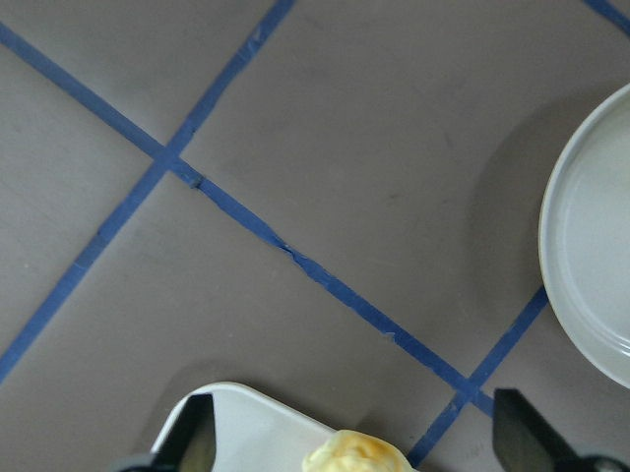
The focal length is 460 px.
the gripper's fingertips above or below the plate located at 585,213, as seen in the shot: below
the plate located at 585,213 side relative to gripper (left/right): right
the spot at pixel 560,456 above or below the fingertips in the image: below
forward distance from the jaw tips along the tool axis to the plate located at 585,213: 11 centimeters
